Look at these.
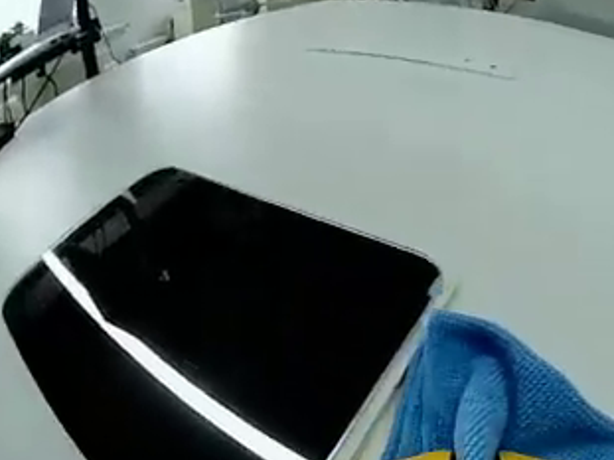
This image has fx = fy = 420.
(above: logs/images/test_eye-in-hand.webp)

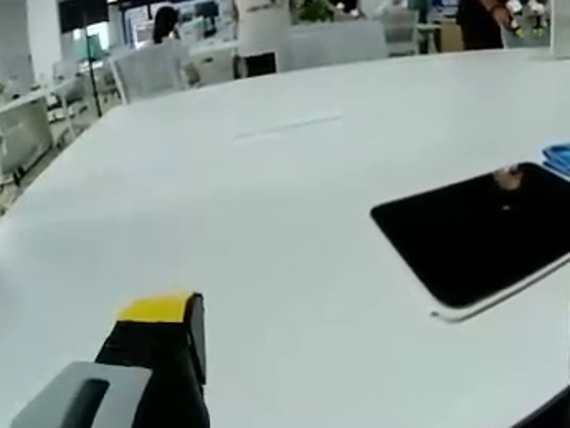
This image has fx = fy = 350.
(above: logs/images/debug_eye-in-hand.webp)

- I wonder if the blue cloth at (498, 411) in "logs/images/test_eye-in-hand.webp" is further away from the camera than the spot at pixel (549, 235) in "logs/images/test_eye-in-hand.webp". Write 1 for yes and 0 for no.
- 0
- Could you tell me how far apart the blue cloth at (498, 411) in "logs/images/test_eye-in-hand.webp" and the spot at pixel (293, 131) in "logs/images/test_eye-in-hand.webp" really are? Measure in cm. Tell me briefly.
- Around 27 centimeters, point to point.
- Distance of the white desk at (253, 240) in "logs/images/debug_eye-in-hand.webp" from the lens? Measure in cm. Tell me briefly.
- It's 35 centimeters away.
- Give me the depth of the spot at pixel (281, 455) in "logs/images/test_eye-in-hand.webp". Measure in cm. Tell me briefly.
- I'd say 12 centimeters.
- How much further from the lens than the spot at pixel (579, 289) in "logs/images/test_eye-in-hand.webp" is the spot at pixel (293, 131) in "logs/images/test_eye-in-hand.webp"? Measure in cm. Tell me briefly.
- Roughly 17 centimeters farther from the camera.
